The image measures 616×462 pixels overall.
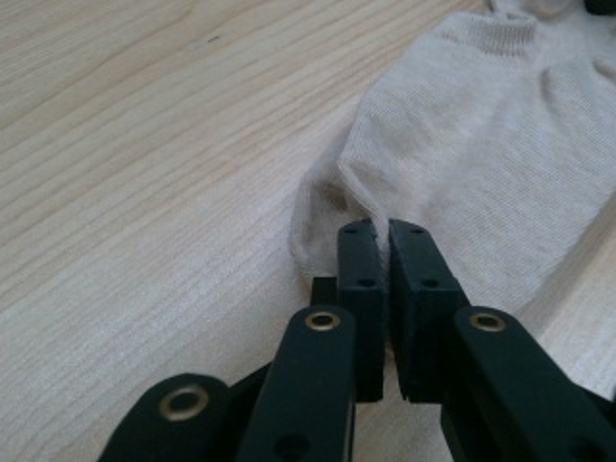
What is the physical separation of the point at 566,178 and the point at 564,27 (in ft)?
0.277

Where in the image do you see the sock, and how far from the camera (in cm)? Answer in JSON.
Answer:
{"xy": [509, 153], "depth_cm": 14.1}

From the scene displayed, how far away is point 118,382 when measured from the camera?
0.120 metres

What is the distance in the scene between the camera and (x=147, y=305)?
12.9 cm

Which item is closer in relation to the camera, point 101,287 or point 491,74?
point 101,287

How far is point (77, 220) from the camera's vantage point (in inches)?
5.62

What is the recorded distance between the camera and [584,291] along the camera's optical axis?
0.127 meters

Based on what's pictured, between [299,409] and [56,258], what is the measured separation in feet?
0.377

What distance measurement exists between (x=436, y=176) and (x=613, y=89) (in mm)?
90

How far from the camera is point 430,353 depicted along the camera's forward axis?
0.250 feet

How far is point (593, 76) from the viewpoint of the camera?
0.160m

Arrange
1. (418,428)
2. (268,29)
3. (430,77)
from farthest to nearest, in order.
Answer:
(268,29) → (430,77) → (418,428)

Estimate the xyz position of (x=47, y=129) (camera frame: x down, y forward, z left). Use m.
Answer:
(-0.037, 0.160, 0.095)

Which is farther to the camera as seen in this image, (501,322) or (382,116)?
(382,116)

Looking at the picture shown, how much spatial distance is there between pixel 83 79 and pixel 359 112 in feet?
0.365

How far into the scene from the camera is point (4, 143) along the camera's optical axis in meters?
0.157

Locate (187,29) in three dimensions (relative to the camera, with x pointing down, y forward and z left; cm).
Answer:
(-8.6, 18.2, 5.1)

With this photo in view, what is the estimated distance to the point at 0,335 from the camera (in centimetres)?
12.7
